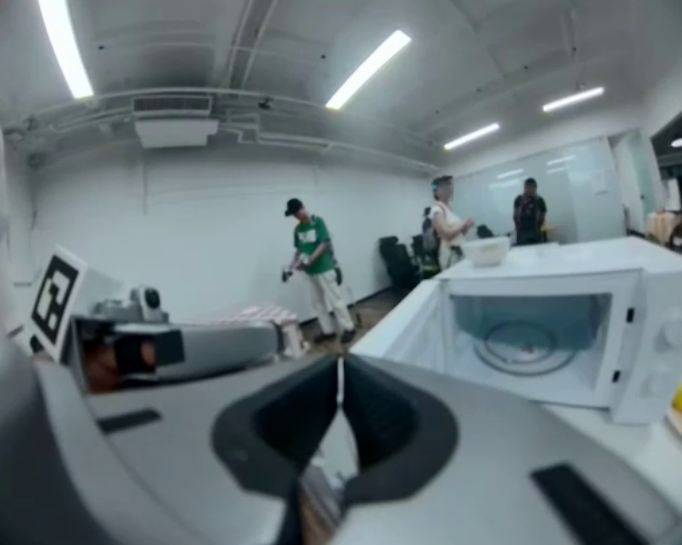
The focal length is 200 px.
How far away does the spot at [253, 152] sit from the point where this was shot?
About 2.73 m.

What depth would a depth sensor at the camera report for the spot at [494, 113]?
About 3.29 m.

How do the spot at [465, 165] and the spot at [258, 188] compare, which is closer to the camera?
The spot at [258, 188].

